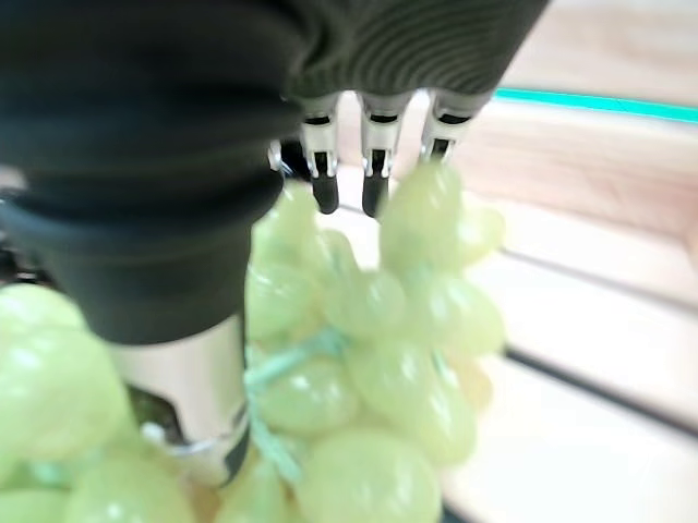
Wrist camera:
Input: Can you tell me which is farther away, the spot at (496, 412) or the spot at (165, 403)?
Output: The spot at (496, 412)
Input: I want to know how far the spot at (273, 472) is from the camera. Use cm. Round it.
Output: Roughly 11cm
Input: Depth of the spot at (189, 423) from the viewer? Use cm. Round it.
Output: Roughly 7cm
Input: Please verify whether the lens is less than 7cm from the spot at (413, 264).
Output: No
Input: Determine the distance from the spot at (273, 472) to the spot at (189, 423). Use cm. Round it.
Output: Roughly 5cm
